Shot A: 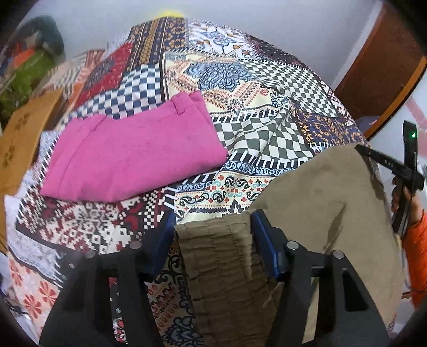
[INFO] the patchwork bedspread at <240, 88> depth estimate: 24 cm
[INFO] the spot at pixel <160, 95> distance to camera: 25 cm
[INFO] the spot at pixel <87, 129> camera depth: 20 cm
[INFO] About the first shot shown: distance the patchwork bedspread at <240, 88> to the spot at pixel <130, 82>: 20 cm
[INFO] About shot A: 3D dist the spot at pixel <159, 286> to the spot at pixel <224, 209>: 8 cm
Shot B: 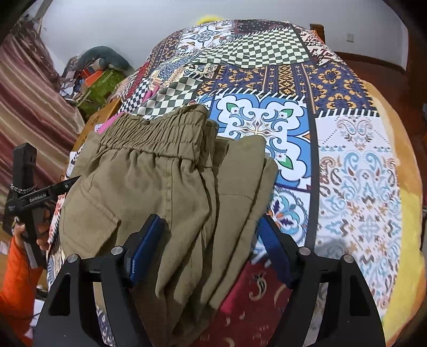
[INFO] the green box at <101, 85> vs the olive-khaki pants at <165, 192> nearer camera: The olive-khaki pants
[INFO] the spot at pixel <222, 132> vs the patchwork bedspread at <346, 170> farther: The spot at pixel <222, 132>
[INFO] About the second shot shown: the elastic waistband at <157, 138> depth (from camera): 15 cm
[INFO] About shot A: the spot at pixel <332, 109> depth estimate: 33 cm
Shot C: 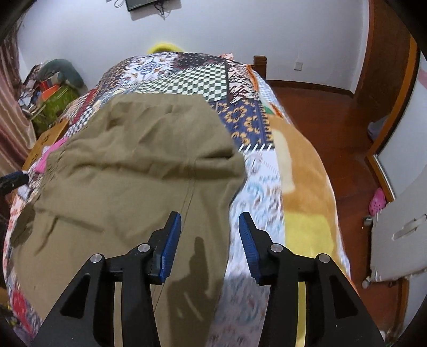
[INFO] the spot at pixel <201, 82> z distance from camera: 38 cm
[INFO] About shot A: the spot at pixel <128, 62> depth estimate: 28 cm
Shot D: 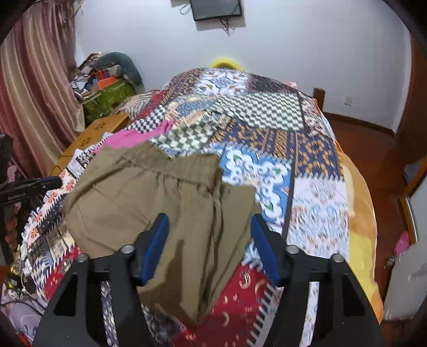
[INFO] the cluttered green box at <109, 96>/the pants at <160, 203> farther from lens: The cluttered green box
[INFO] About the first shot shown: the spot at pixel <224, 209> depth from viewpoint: 14 cm
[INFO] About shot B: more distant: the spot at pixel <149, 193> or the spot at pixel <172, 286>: The spot at pixel <149, 193>
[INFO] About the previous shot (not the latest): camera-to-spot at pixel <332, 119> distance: 109 cm
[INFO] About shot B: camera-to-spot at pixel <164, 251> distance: 10 cm
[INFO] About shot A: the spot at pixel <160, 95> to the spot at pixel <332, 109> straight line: 42 cm
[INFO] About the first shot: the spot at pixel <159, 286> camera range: 10 cm
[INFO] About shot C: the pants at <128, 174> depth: 20 cm
